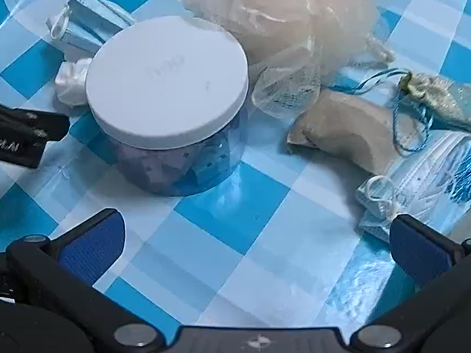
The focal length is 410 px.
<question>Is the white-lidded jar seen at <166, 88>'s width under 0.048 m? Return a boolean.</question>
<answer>False</answer>
